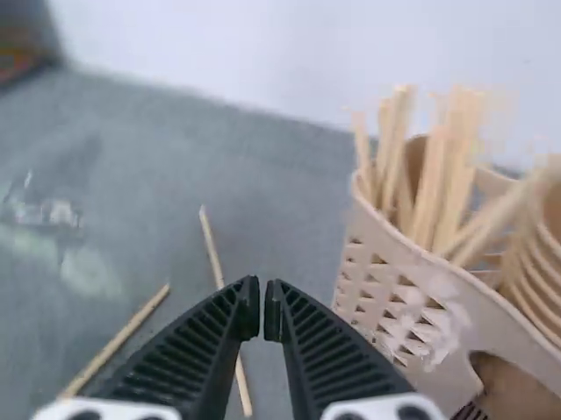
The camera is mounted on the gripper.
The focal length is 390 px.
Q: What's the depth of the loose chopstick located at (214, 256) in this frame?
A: Approx. 34.5 centimetres.
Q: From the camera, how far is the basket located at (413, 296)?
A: Approx. 18.7 centimetres.
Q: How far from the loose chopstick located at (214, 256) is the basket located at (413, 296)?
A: Approx. 19.9 centimetres.
